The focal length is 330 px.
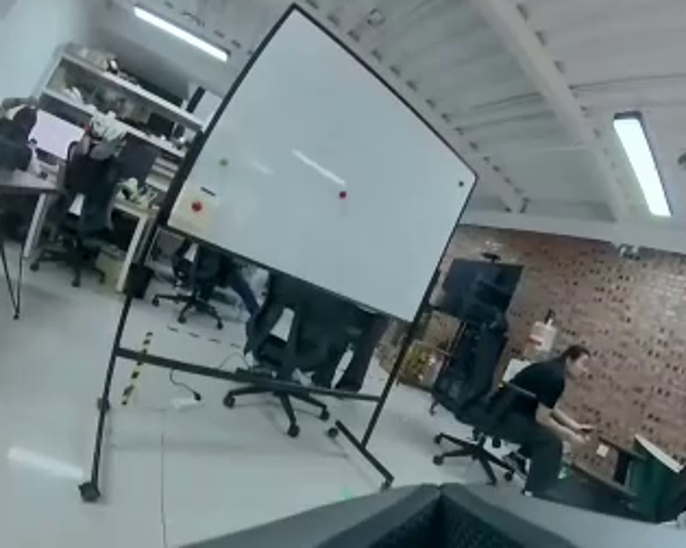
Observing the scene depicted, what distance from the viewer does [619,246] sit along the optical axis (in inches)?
118.11

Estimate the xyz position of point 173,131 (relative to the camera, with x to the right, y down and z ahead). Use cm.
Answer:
(-310.6, -251.9, 577.3)

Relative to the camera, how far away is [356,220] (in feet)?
5.03

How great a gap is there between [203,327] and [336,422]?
6.220 feet

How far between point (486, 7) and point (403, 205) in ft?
5.35

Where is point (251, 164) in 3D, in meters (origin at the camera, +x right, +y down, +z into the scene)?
(-0.354, -0.413, 1.272)

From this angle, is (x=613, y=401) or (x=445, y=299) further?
(x=445, y=299)

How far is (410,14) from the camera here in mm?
2514

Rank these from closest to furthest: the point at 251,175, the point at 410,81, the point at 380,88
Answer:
the point at 251,175
the point at 380,88
the point at 410,81

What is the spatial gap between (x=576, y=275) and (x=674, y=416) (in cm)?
204.8

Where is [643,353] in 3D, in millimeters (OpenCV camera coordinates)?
(3022, 783, 2362)

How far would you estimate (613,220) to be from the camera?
321.6 cm

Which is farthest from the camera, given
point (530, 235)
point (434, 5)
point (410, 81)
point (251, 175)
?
point (530, 235)

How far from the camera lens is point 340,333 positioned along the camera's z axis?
2147mm

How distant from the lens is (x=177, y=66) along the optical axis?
15.162 ft

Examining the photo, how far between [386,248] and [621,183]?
323.9cm

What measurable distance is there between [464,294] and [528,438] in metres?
2.24

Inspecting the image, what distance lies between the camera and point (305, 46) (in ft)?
4.13

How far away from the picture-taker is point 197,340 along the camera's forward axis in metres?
2.96

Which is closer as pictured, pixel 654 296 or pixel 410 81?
pixel 654 296

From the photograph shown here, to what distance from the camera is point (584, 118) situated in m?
2.35

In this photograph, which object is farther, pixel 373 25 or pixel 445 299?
pixel 445 299

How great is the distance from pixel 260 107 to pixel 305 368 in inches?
55.47
